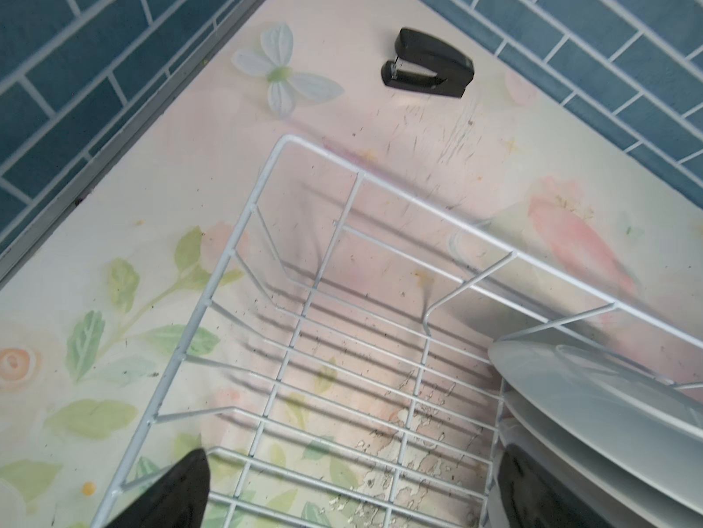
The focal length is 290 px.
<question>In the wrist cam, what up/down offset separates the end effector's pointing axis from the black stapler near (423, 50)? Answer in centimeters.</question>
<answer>15.8 up</answer>
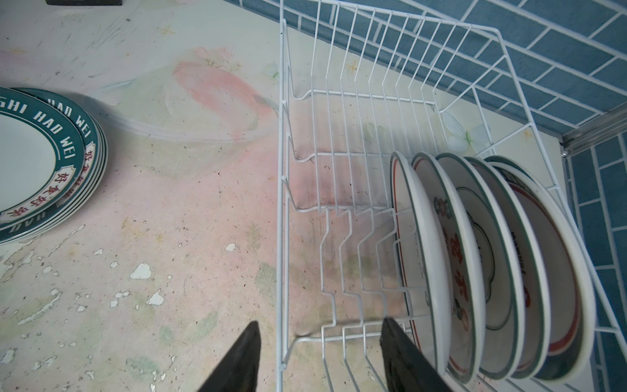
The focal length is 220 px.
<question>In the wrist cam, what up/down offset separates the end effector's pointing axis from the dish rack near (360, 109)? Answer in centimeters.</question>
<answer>5.3 up</answer>
